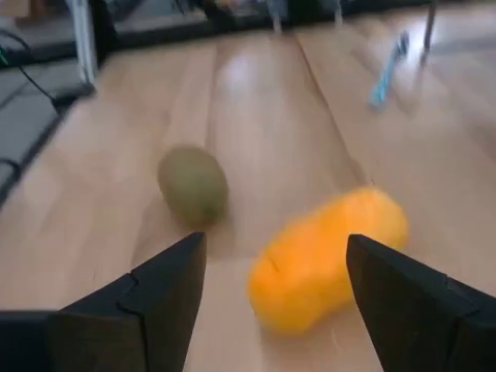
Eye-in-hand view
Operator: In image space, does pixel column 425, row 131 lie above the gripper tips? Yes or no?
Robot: yes
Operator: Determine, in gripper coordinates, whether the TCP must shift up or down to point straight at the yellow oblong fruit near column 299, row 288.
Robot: down
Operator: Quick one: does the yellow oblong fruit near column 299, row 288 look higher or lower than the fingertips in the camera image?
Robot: lower
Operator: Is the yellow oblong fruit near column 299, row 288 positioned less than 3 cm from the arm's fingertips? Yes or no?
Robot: no
